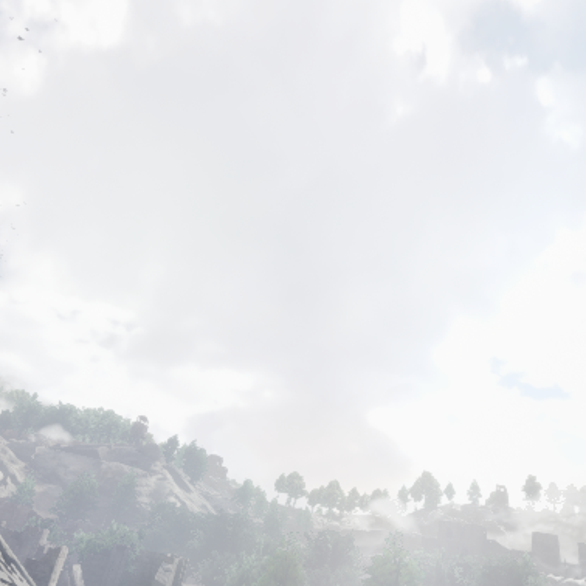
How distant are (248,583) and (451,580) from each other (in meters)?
23.9

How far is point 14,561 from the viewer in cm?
1570

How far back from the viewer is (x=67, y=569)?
34.1 m

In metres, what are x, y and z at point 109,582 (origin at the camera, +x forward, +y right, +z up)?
(37.95, -14.06, -22.40)

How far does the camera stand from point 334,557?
61.7 meters

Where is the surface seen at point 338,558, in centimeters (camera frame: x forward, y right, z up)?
(6092, 580, -3337)

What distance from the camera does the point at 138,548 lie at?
140ft

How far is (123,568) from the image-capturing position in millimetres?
38791

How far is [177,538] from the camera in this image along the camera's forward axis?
73786 mm

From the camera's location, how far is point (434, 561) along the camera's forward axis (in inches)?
2283

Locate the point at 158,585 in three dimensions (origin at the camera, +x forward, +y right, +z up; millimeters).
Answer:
(28468, -7702, -17019)

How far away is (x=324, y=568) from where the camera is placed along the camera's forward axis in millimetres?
55230

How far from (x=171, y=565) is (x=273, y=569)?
7059 mm

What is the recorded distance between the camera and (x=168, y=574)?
2982cm
